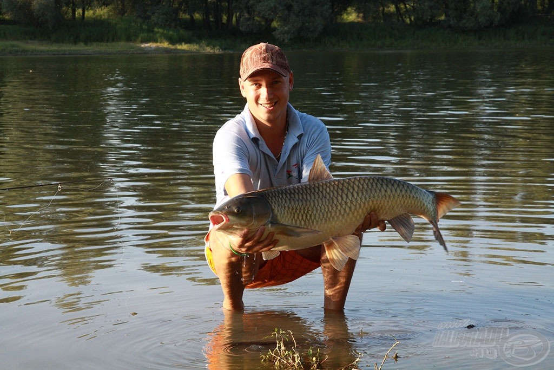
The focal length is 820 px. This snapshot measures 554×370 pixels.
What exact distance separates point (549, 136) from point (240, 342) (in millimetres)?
8449

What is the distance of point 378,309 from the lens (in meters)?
4.73

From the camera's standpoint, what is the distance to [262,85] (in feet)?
13.8

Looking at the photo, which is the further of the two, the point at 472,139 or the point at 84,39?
the point at 84,39

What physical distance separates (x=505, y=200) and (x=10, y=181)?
196 inches

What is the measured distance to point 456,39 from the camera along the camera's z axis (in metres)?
46.8

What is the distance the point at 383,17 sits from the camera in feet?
170

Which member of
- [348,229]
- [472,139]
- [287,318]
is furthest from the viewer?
[472,139]

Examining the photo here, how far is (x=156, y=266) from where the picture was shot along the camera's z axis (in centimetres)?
557

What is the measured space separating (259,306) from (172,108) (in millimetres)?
12306

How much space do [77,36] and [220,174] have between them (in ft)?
139

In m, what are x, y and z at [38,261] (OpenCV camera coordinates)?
(-1.65, 0.53, 5.67)

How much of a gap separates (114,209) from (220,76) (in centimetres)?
1960

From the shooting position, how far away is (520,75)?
23.9 m

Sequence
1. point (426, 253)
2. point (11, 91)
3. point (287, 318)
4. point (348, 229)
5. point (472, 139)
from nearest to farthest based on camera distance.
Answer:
point (348, 229)
point (287, 318)
point (426, 253)
point (472, 139)
point (11, 91)

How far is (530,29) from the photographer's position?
47.5 m

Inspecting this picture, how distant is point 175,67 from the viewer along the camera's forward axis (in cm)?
3102

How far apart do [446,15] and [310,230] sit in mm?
47028

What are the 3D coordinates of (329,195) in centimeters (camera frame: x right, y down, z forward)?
(23, 5, 363)

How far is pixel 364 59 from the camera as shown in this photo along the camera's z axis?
3544 cm

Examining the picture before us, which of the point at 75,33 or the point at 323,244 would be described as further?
the point at 75,33

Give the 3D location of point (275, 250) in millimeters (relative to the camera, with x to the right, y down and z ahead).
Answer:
(-9, 301, 3777)

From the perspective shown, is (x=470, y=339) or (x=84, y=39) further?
(x=84, y=39)
